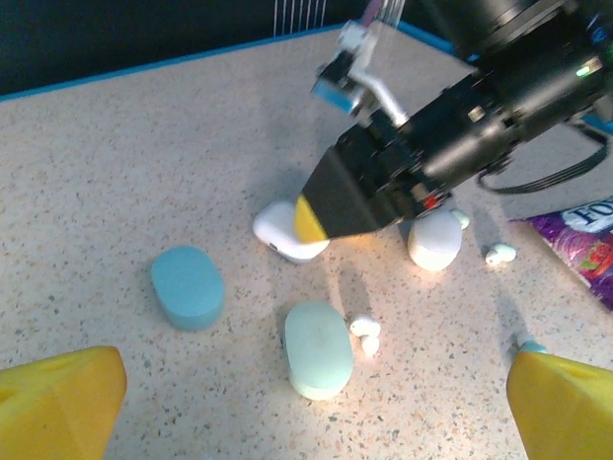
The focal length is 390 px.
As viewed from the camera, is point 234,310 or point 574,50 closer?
point 574,50

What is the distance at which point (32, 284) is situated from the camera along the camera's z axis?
26.2 centimetres

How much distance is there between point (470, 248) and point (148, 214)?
0.921 ft

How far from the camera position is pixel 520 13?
193 millimetres

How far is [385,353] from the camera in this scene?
26.2cm

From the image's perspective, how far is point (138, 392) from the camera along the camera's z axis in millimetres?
225

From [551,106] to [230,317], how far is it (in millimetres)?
235

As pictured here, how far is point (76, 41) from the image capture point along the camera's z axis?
452 millimetres

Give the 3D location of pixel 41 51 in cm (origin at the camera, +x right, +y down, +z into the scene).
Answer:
(-30.1, -20.3, 43.6)

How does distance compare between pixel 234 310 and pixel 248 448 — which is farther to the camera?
pixel 234 310

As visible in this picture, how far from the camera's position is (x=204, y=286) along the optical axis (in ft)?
0.826

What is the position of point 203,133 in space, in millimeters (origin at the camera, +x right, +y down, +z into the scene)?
(-108, -102, 407)

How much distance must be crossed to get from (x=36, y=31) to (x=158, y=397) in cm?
42.8

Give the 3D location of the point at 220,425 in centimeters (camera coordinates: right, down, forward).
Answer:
(-4.9, 11.2, 21.8)

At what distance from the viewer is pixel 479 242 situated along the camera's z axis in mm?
350

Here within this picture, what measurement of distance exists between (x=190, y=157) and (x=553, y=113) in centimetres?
30.2

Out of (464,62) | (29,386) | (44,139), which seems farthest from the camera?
(44,139)

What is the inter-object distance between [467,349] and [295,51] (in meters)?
0.492

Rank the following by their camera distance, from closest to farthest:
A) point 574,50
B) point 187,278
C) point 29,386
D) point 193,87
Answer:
point 29,386, point 574,50, point 187,278, point 193,87

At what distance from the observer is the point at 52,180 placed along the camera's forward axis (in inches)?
13.08

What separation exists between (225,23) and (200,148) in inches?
11.28

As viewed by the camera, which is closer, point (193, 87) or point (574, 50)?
point (574, 50)

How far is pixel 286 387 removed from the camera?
0.781 ft
